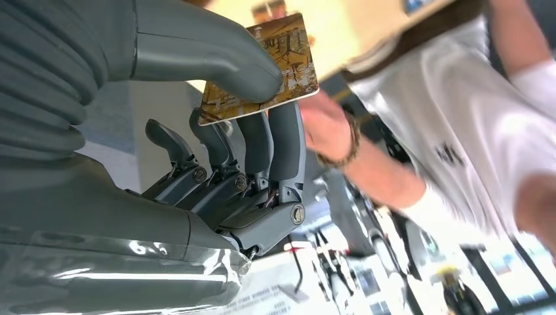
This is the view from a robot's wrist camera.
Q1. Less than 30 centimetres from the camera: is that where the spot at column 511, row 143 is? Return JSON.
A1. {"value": false}

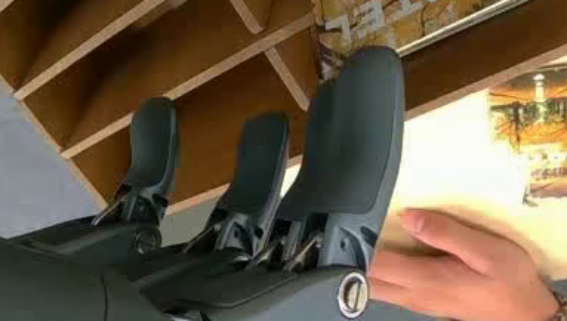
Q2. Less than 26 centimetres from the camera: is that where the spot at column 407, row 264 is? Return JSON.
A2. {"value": false}

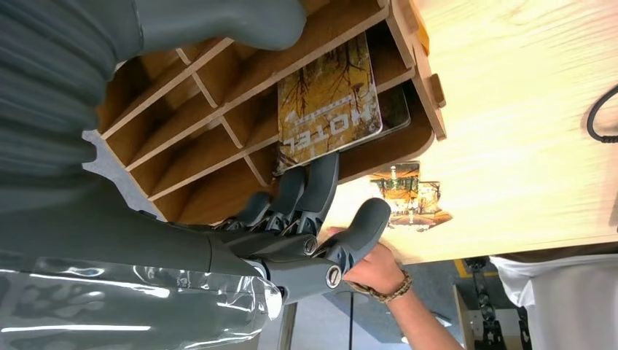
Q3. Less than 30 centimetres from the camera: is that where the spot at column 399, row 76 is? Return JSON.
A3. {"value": true}

